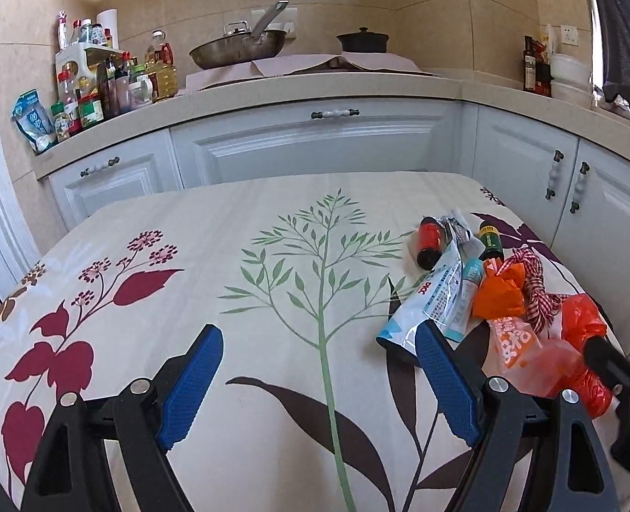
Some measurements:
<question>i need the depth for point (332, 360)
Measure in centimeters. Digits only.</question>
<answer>17.7</answer>
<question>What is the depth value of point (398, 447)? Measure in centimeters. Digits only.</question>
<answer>12.2</answer>
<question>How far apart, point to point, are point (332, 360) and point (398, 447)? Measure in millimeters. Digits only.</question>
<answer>73</answer>
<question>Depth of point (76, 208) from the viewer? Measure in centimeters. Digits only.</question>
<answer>54.4</answer>
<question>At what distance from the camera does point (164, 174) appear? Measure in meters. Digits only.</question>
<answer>0.588</answer>
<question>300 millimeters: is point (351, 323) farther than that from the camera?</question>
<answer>No</answer>
